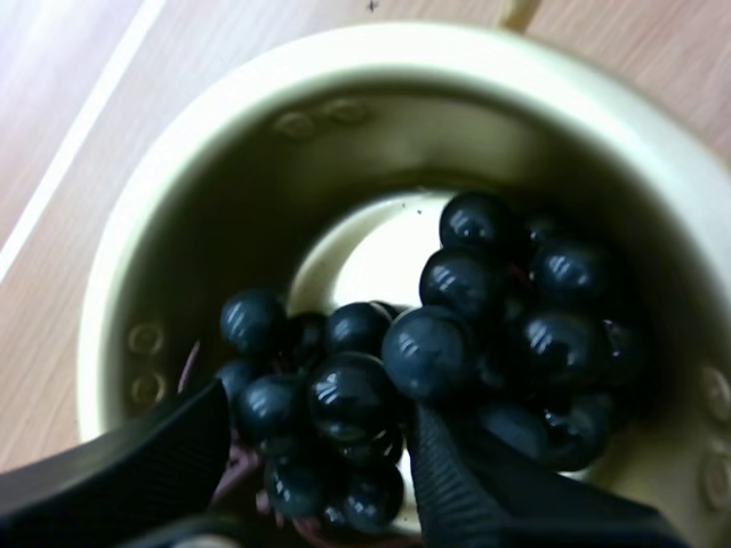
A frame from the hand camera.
estimated depth of the pot at (x=127, y=263) (meters) = 0.121
the spot at pixel (x=460, y=216) depth estimate (meters) = 0.126
the spot at pixel (x=249, y=164) depth value (meters) = 0.123
depth to the spot at pixel (x=49, y=79) (meters) = 0.243
the spot at pixel (x=105, y=505) z-depth (meters) = 0.071
distance camera to the spot at pixel (x=275, y=428) (meters) = 0.113
